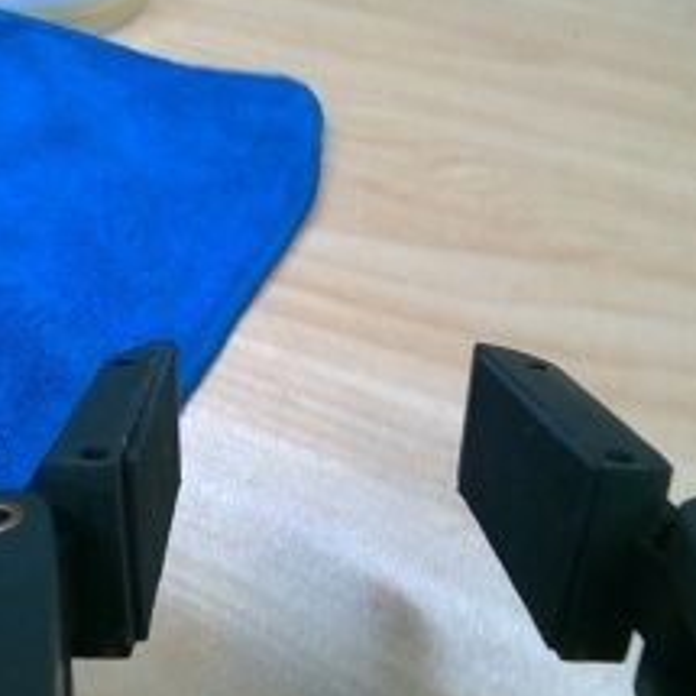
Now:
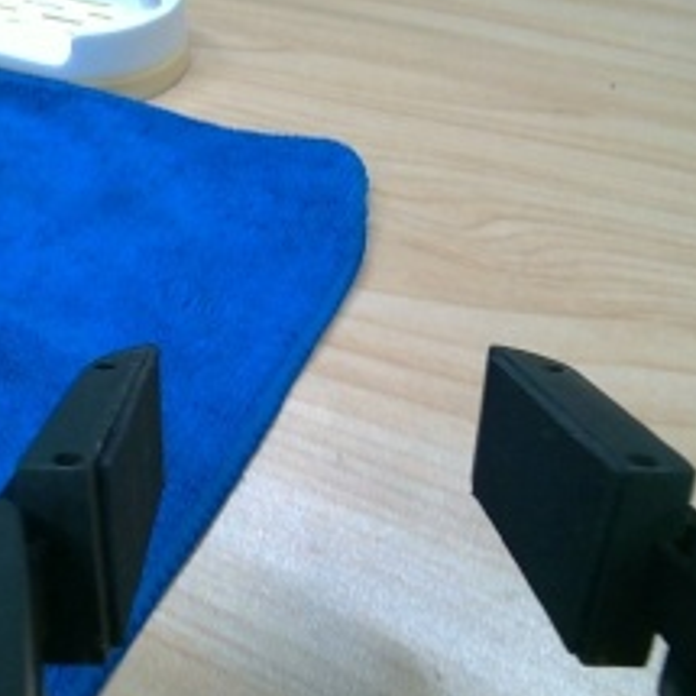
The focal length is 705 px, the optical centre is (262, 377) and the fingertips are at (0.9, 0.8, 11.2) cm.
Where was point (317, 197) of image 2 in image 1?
[271, 135]
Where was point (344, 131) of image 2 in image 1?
[302, 70]
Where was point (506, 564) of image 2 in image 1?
[450, 498]
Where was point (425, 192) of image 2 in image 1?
[382, 133]
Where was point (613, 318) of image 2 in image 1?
[566, 260]
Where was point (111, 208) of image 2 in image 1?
[56, 141]
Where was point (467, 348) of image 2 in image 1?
[419, 286]
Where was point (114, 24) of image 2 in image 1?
out of view
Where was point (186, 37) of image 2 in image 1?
out of view
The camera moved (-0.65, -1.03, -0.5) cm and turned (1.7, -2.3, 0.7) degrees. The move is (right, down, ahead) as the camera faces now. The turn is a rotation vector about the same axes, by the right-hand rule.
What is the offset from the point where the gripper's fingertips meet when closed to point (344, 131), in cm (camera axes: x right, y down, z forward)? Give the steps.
In image 1: (302, 70)
Lens distortion: small
Without the rotation = (302, 70) rotated by (-1.7, 2.3, -0.7) degrees = (326, 93)
Parallax in y = 93 - 131 = -38 px
Pixels from centre = 93 - 377 = -284 px
Depth = (focal length * move down - pixels from centre * move ahead) / parallax = (705 * (-1.03) - (-284) * (-0.5)) / (-38) = (-726.15 - 142) / (-38) = -868.15 / (-38) = 22.8 cm
Right of the camera = (x - centre x) * depth / focal length = (344 - 262) * 22.8 / 705 = 2.7 cm
Down from the camera = (y - centre y) * depth / focal length = (131 - 377) * 22.8 / 705 = -8.0 cm
Offset = (right, down, depth) - fingertips = (2.7, -8.0, 22.8) - (0.9, 0.8, 11.2) = (1.8, -8.8, 11.6) cm
Would the fingertips close on that exact spot? no
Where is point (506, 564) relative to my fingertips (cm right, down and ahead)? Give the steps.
In image 1: (450, 498)
Lens distortion: small
Without the rotation = (450, 498) rotated by (-1.7, 2.3, -0.7) degrees = (483, 519)
Parallax in y = 519 - 564 = -45 px
Pixels from centre = 519 - 377 = 142 px
Depth = (focal length * move down - pixels from centre * move ahead) / parallax = (705 * (-1.03) - 142 * (-0.5)) / (-45) = (-726.15 - (-71)) / (-45) = -655.15 / (-45) = 14.6 cm
Right of the camera = (x - centre x) * depth / focal length = (506 - 262) * 14.6 / 705 = 5.1 cm
Down from the camera = (y - centre y) * depth / focal length = (564 - 377) * 14.6 / 705 = 3.9 cm
Offset = (right, down, depth) - fingertips = (5.1, 3.9, 14.6) - (0.9, 0.8, 11.2) = (4.2, 3.1, 3.4) cm
Would the fingertips close on that exact spot? no
